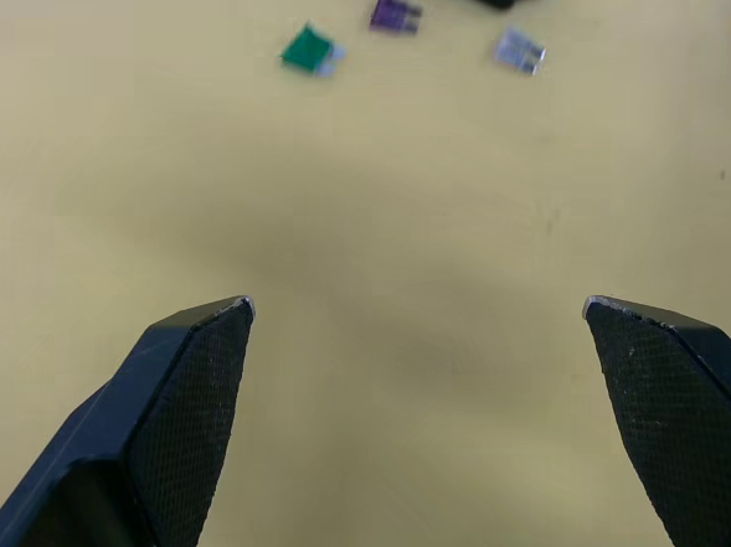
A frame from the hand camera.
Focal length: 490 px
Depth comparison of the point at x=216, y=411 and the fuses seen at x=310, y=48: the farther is the fuses seen at x=310, y=48.
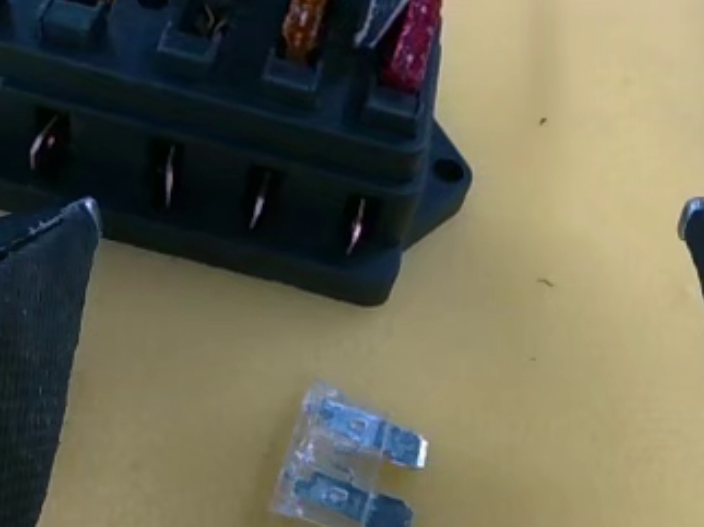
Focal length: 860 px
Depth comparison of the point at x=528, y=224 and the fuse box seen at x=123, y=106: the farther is the point at x=528, y=224.
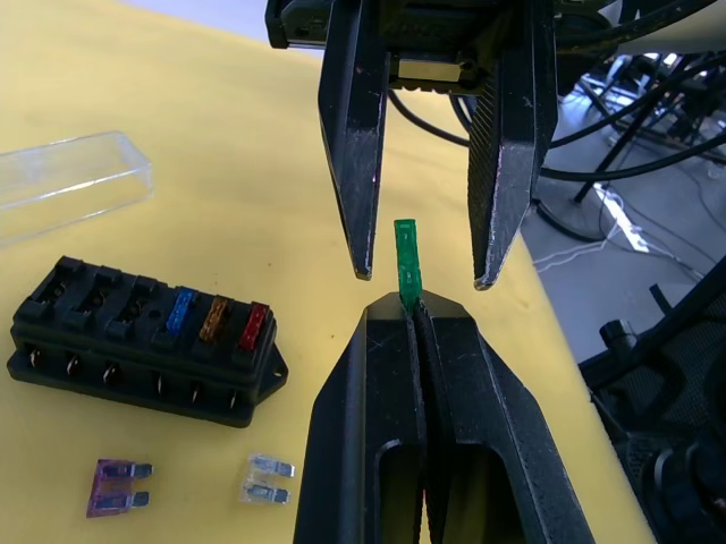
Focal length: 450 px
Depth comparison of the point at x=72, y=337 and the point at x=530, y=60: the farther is the point at x=72, y=337.
